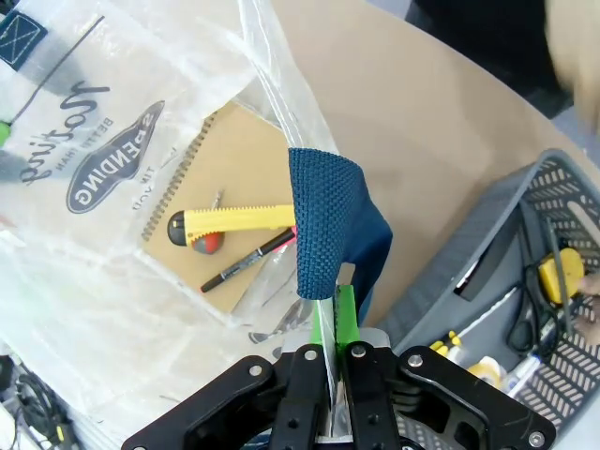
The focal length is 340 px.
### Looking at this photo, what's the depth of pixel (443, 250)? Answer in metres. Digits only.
0.338

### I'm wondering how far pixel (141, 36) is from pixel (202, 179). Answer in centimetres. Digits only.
23.7

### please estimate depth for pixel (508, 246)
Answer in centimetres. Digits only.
33.4

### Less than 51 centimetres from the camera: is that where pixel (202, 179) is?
Yes.

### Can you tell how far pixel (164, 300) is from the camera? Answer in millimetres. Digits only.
386

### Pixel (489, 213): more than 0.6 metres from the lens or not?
No.

